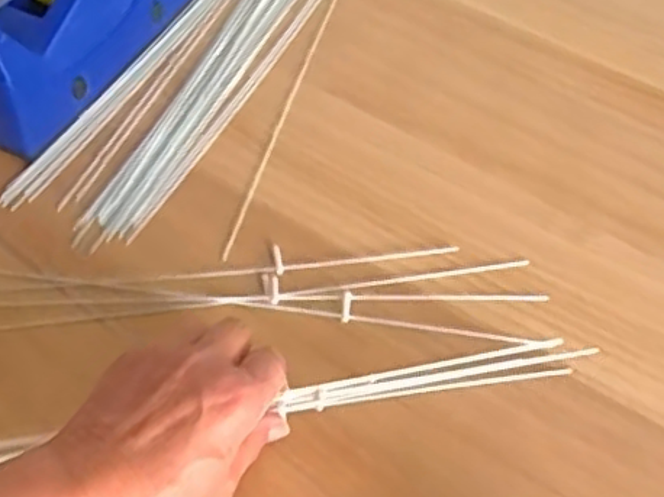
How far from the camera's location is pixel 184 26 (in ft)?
1.938

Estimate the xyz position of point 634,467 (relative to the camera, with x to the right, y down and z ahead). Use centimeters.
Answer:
(15.0, 10.9, 41.9)

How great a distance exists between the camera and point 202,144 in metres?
0.524

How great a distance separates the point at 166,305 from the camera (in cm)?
45.1

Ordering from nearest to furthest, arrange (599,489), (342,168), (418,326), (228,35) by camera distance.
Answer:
(599,489), (418,326), (342,168), (228,35)

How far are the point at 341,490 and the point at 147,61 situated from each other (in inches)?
12.98

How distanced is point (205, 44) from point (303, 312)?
0.780 feet

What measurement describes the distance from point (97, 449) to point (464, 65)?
1.277 feet

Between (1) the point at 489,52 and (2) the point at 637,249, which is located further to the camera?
(1) the point at 489,52

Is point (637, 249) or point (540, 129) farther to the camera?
point (540, 129)

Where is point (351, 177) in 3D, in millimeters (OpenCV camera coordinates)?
(12, -46, 518)

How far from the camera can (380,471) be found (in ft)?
1.328

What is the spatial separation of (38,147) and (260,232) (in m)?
0.155

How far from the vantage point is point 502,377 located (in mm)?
444

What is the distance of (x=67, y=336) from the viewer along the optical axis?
43.2 centimetres

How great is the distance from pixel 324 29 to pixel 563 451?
34.3 centimetres

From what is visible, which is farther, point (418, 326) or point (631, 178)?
point (631, 178)

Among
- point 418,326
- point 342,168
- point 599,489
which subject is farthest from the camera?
point 342,168

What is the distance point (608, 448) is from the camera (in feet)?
1.392

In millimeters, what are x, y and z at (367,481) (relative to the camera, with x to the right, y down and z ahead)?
(17, 113, 401)

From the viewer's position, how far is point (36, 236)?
0.473 meters

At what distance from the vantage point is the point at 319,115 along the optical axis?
548 mm

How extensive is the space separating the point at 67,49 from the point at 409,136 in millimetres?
229
